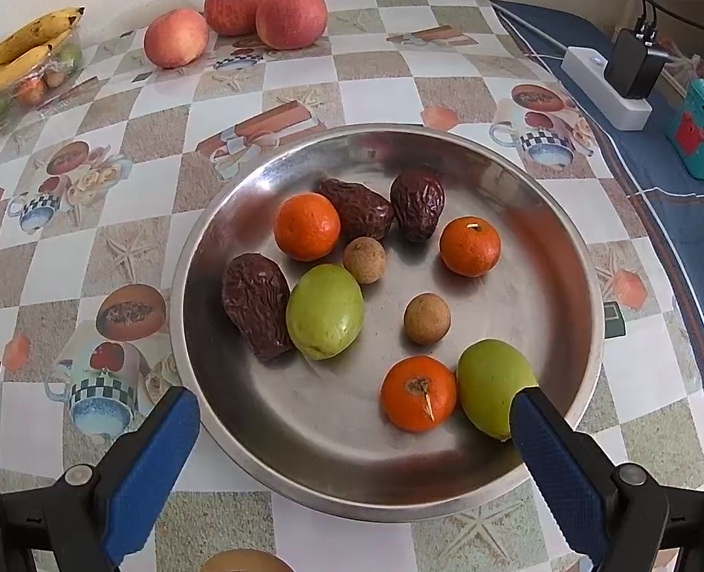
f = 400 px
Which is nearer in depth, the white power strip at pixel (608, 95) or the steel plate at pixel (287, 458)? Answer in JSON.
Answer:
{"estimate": "steel plate"}
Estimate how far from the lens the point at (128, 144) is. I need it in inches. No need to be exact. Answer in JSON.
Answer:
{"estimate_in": 12}
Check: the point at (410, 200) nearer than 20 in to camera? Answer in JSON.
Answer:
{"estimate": true}
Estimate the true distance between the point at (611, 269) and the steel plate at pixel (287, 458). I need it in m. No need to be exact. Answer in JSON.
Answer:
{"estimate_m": 0.24}
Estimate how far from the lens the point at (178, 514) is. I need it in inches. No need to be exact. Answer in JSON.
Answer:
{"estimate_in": 7}
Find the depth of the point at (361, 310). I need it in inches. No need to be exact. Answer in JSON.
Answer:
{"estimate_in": 8}
